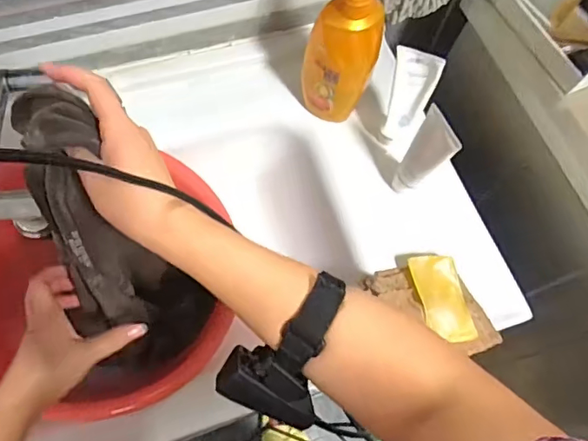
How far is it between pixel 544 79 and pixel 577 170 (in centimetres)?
12.1

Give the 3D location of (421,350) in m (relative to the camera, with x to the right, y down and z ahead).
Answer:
(0.080, 0.082, 0.345)

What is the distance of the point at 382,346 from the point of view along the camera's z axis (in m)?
0.350

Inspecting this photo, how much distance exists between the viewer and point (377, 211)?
727mm

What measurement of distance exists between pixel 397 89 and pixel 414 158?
0.336 ft

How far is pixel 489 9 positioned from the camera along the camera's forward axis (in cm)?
68.6

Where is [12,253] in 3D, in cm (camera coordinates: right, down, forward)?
(-38.4, 4.3, 66.9)

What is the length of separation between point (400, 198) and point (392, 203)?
0.045 ft

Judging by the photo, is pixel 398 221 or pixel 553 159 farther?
pixel 398 221

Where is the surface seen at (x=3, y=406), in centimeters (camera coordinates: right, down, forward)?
(-22.0, 13.9, 37.7)

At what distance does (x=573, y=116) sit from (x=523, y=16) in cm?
13.8

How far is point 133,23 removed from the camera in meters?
0.659

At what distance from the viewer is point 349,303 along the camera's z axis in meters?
0.357

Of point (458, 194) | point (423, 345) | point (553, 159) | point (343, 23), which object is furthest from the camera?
point (458, 194)

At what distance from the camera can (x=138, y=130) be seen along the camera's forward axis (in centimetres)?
35.1

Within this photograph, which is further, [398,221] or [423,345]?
[398,221]

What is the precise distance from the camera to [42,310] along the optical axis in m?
0.445

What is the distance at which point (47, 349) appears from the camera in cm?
42.2

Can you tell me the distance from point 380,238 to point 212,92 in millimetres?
351

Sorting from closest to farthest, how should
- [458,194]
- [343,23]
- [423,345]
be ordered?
[423,345] → [343,23] → [458,194]

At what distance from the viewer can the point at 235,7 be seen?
2.259 ft

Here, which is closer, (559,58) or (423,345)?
(423,345)

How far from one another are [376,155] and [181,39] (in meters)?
0.329
